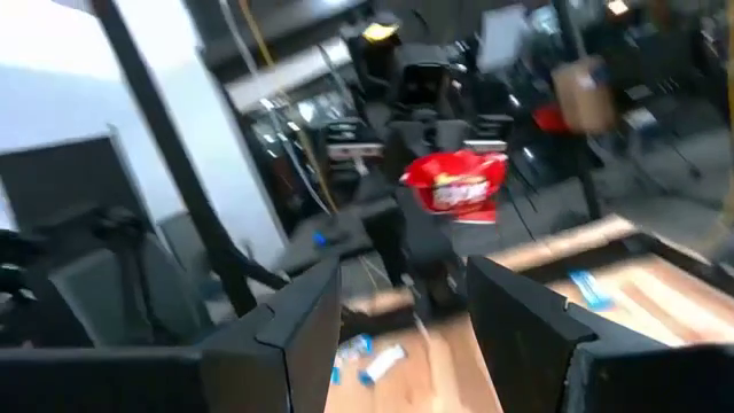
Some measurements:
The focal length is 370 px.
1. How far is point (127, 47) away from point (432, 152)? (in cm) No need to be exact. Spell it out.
Fifty-eight centimetres.
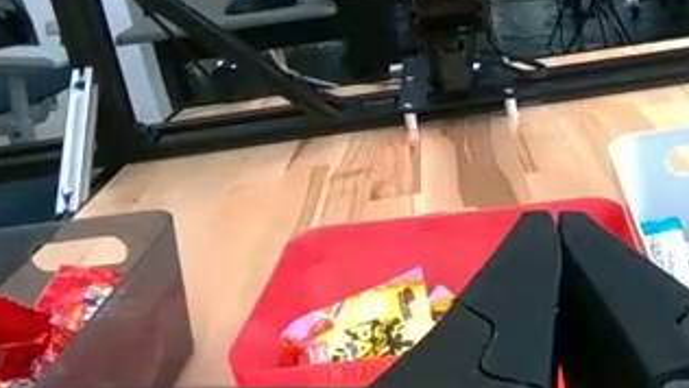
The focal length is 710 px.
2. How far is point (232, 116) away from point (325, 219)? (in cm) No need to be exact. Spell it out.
Twenty-nine centimetres.
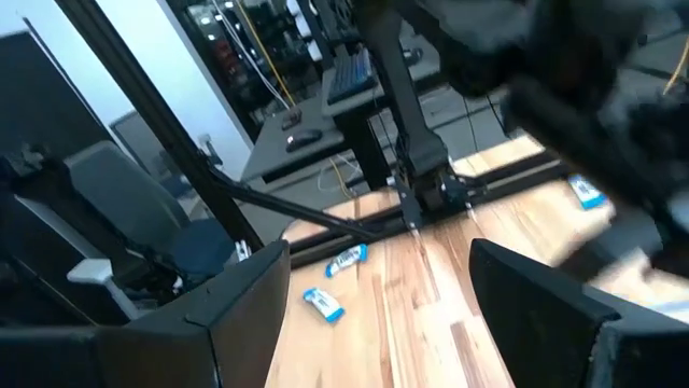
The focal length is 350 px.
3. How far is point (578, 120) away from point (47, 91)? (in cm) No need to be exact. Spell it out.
Two hundred fifty-two centimetres.
